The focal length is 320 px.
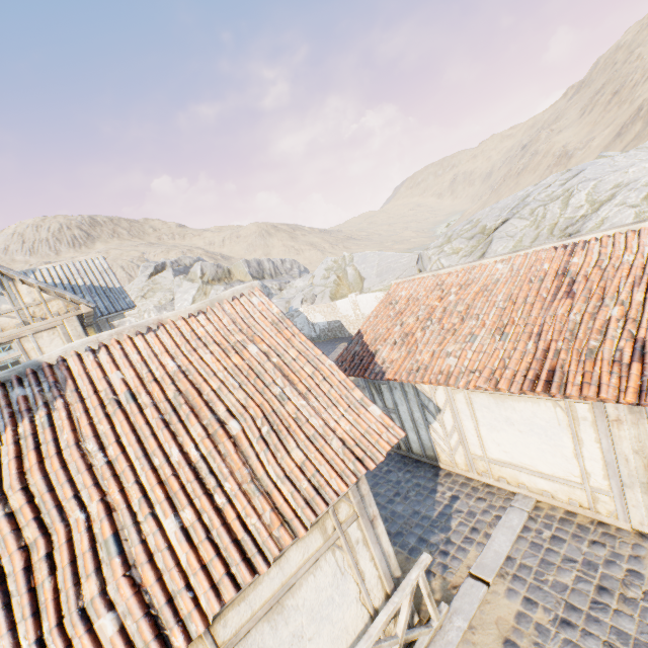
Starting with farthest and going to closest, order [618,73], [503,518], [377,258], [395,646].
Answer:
[618,73], [377,258], [503,518], [395,646]

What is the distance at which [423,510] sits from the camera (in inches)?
287

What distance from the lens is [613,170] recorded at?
16.0 meters

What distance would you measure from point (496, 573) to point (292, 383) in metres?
4.77

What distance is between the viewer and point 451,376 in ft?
19.9

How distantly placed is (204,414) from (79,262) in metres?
14.5

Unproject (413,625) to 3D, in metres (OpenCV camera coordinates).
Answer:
(1.44, 4.84, 5.21)

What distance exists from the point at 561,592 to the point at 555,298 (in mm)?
4763

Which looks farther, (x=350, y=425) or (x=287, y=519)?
(x=350, y=425)

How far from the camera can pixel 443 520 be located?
688 cm

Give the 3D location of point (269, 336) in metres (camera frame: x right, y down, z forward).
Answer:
(-1.02, 0.24, 6.07)

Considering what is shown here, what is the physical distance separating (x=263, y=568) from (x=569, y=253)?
25.7 feet

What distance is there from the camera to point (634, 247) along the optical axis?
5.88 metres

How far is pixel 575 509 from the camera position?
6.02 metres

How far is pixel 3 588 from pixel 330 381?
14.4 ft

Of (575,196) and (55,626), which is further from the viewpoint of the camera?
(575,196)

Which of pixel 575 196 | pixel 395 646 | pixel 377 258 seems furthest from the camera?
pixel 377 258

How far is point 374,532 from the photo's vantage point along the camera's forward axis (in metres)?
4.77

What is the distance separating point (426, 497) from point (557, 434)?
330cm

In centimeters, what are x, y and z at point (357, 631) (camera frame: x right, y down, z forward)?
(47, 429, 452)

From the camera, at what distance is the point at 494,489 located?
7.18 metres

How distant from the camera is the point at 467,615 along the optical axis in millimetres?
5070
